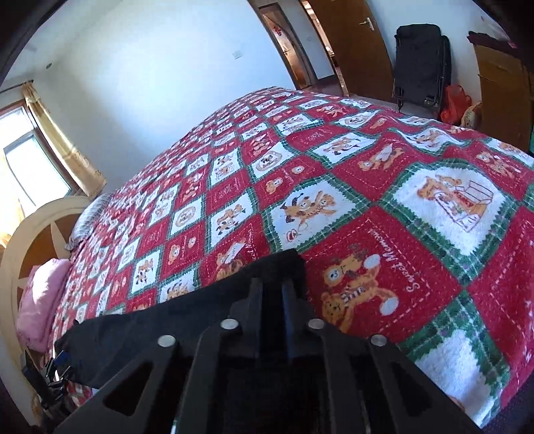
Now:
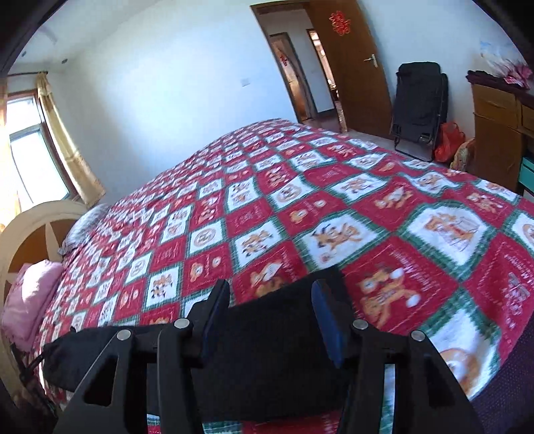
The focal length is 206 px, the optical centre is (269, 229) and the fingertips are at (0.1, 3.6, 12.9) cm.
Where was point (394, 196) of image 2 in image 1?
[382, 155]
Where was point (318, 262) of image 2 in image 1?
[283, 241]
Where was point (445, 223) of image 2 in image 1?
[446, 188]
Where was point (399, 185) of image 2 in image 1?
[389, 141]
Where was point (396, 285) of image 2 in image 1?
[369, 279]
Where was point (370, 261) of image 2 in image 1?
[341, 241]
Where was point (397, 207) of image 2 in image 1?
[384, 168]
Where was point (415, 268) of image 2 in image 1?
[398, 255]
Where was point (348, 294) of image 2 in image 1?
[306, 286]
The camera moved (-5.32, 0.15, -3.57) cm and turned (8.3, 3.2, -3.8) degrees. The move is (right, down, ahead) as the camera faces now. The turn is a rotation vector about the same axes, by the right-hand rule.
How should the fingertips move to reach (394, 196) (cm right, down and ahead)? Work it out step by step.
Same point in image 1: (382, 155)
Lens distortion: too large to triangulate
Depth by eye ≈ 23.2 cm
Right of the camera ≈ 16.5 cm
Down from the camera ≈ -4.4 cm
From the fingertips = (right, down, depth) - fingertips = (16.5, -4.4, 23.2) - (0.1, 3.6, 12.9) = (16.4, -8.0, 10.3) cm
Between the fingers? no
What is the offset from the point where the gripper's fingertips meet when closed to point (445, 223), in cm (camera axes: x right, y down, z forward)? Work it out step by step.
Same point in image 1: (446, 188)
Lens distortion: too large to triangulate
Depth by eye ≈ 14.5 cm
Right of the camera ≈ 17.2 cm
Down from the camera ≈ -0.7 cm
From the fingertips = (right, down, depth) - fingertips = (17.2, -0.7, 14.5) - (0.1, 3.6, 12.9) = (17.1, -4.3, 1.6) cm
Between the fingers? no
